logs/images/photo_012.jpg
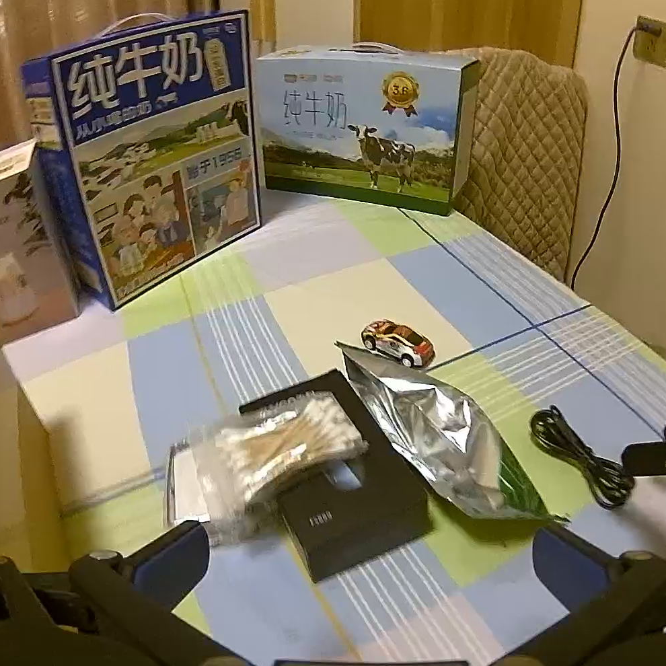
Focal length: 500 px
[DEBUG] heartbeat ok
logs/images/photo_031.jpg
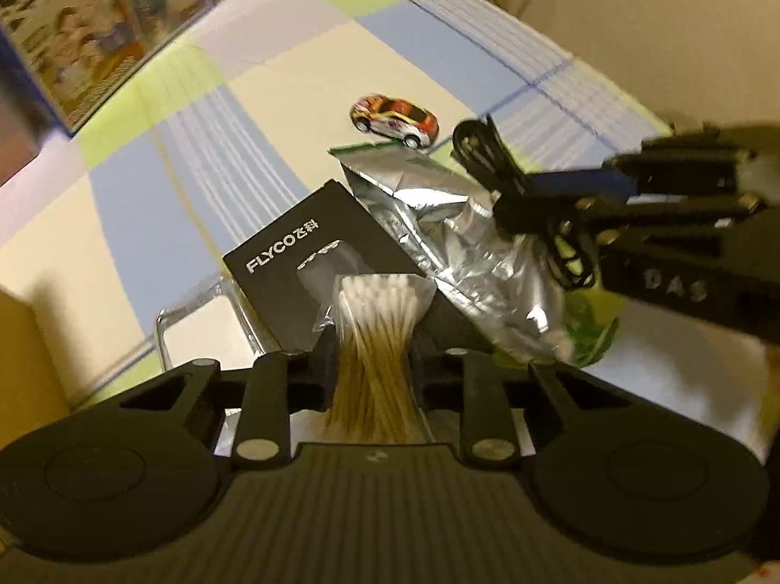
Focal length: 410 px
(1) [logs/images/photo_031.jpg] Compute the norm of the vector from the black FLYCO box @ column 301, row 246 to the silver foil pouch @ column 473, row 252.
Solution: approx. 9 centimetres
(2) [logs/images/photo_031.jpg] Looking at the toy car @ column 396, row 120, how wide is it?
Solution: approx. 3 centimetres
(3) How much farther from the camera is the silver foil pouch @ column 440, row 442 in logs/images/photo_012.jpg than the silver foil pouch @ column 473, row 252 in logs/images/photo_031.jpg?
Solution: 12 centimetres
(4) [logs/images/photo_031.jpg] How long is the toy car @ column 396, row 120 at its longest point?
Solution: approx. 7 centimetres
